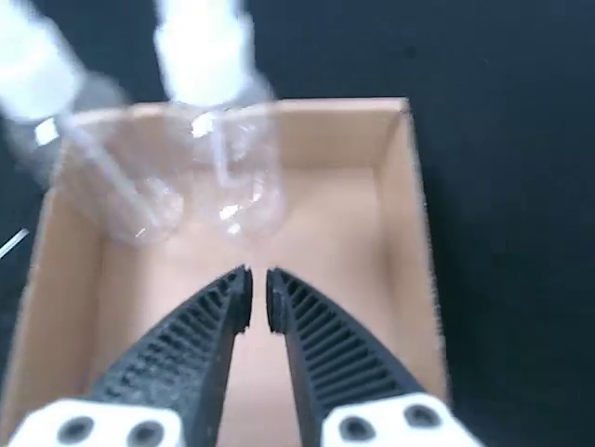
Q1. Where along the depth axis is the surface at (123, 343), counting from the camera, in centimetres? A rough figure will do. Say it as you would aloud.
A1. twenty-one centimetres

Q2. What's the z-distance of the surface at (102, 77) from the camera, in centimetres? A rough figure will do. Say it as you would aloud.
A2. twenty-six centimetres

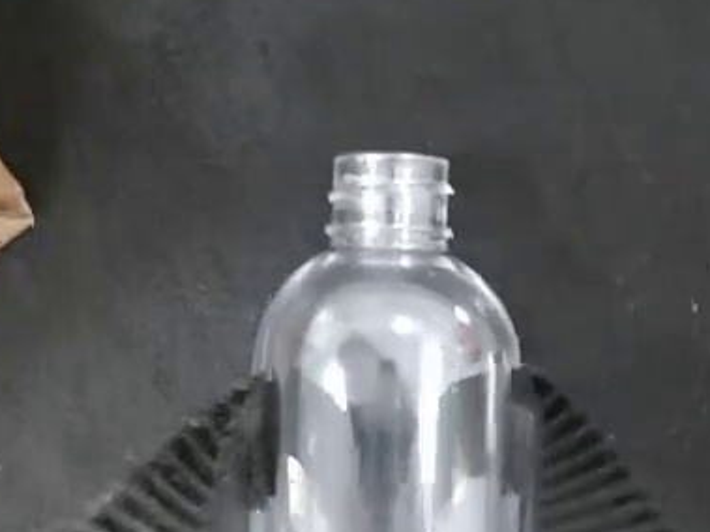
Q3. Where along the depth axis is the surface at (579, 55), counting from the camera, in centimetres? A rough figure will do. Say it as you would aloud.
A3. fourteen centimetres

Q4. What's the z-distance of the surface at (639, 51) from the camera, in centimetres? A rough figure will do. Say it as you would aloud.
A4. fourteen centimetres

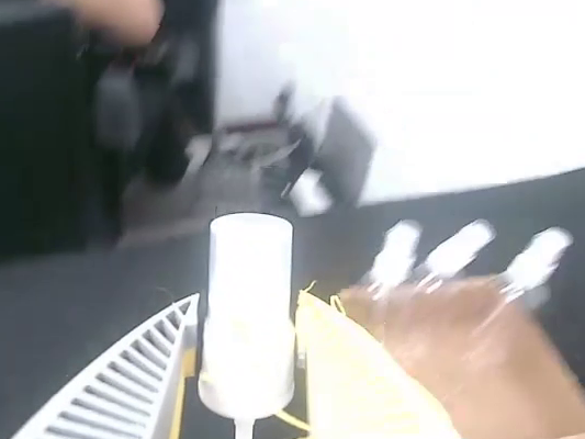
Q5. Where along the depth axis is the surface at (233, 301), counting from the camera, in centimetres? A rough figure will do. Say it as you would aloud.
A5. eleven centimetres

Q6. What's the z-distance of the surface at (371, 111) from the camera, in centimetres? A rough figure will do. Say it as you would aloud.
A6. one hundred thirty-six centimetres

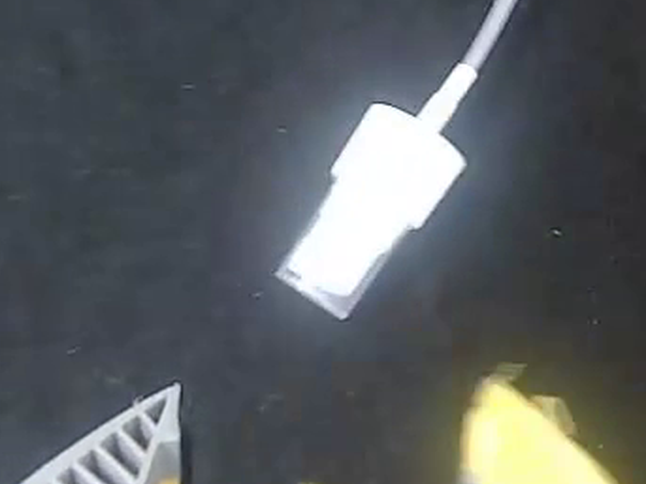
Q7. Where along the depth axis is the surface at (225, 87), counting from the camera, in centimetres? A rough figure will do. Say it as you would aloud.
A7. nineteen centimetres

Q8. What's the z-distance of the surface at (371, 483) from the camera, in centimetres? A rough figure will do. Say it as you would aloud.
A8. eighteen centimetres

